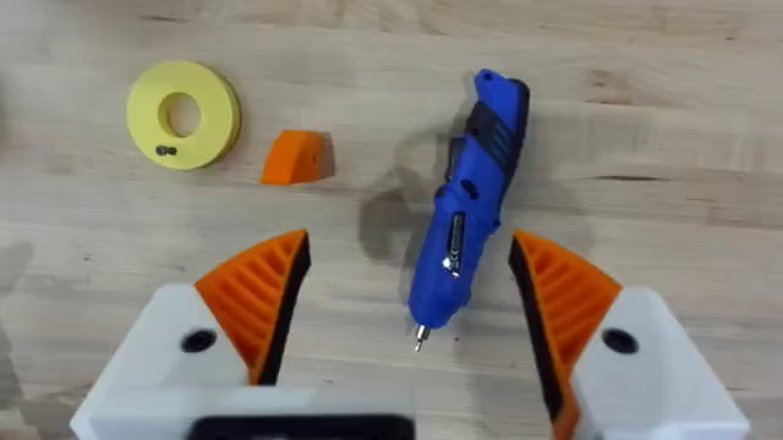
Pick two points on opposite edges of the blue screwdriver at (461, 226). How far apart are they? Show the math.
Real size ≈ 19.9 cm
Opposite edges: (432, 328), (505, 79)
Size in pixels = sqrt((505 - 432)^2 + (328 - 79)^2) = 259 px
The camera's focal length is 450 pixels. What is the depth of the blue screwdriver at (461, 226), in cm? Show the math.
Distance = focal length * real size / size in pixels = 450 * 19.9 / 259 = 34.6 cm
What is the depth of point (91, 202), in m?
0.396
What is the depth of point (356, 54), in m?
0.370
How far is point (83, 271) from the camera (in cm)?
40.5
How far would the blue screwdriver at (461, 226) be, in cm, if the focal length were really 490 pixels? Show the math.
Distance = focal length * real size / size in pixels = 490 * 19.9 / 259 = 37.6 cm
